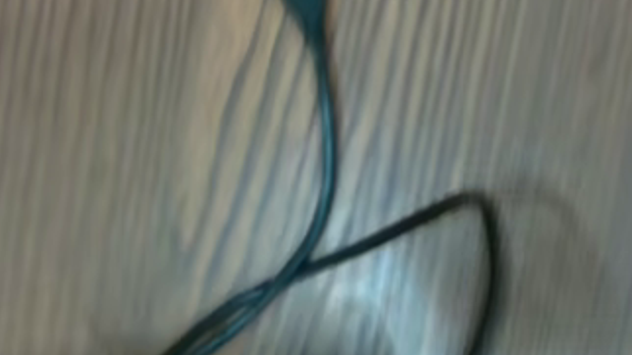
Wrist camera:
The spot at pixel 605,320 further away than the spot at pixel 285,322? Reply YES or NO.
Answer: NO
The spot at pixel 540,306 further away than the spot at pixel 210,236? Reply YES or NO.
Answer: NO
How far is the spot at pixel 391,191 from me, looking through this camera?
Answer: ~22 cm
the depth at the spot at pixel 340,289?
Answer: ~22 cm
